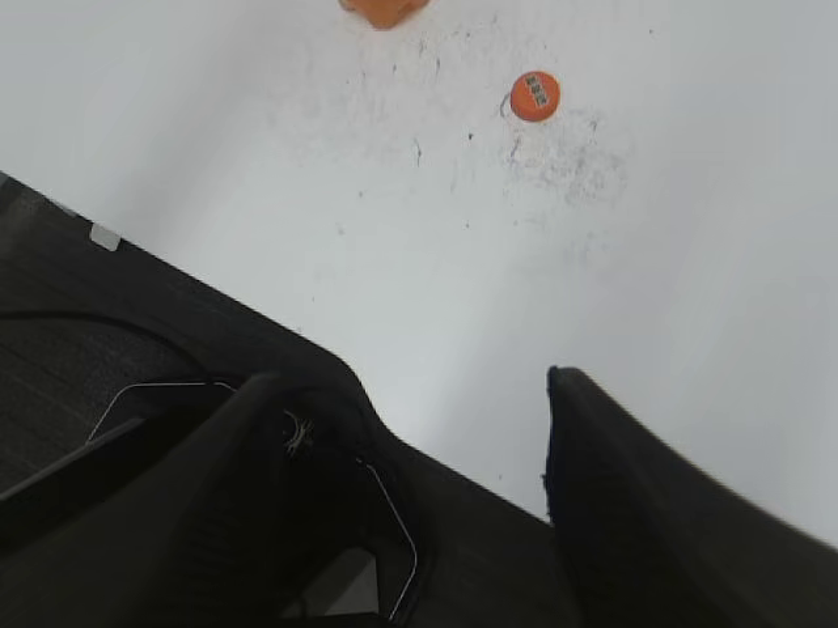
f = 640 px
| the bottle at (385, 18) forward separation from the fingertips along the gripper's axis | 34.8 cm |
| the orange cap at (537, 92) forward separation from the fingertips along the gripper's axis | 30.6 cm |
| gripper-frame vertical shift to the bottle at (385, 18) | 6.0 cm up |
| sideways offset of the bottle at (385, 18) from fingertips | 1.2 cm left |
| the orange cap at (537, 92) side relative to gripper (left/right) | right |
